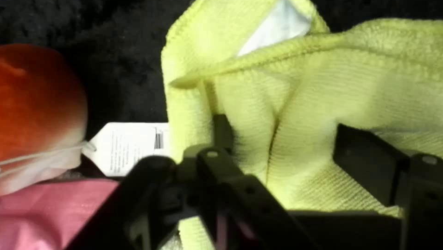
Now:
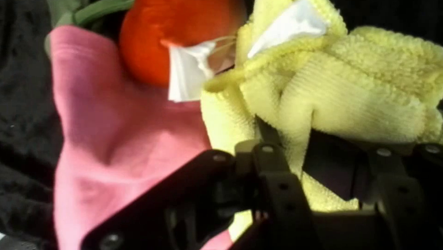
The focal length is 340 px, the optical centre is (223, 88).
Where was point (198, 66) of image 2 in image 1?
out of view
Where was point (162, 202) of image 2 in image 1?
on the gripper
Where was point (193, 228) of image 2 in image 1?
on the gripper
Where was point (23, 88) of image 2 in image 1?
out of view
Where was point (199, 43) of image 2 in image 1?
out of view
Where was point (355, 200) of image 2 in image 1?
on the gripper
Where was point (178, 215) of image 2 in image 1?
on the gripper
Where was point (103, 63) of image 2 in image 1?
out of view
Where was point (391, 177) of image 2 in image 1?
on the gripper
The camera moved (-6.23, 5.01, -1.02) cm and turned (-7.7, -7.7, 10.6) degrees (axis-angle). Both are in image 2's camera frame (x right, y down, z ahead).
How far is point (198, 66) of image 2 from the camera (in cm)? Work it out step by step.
Match in image 1: out of view, so can't triangulate
Depth by eye: about 16.4 cm
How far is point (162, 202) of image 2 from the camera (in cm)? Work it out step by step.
Match in image 1: it moves with the camera, so can't triangulate
Depth by eye: about 9.6 cm
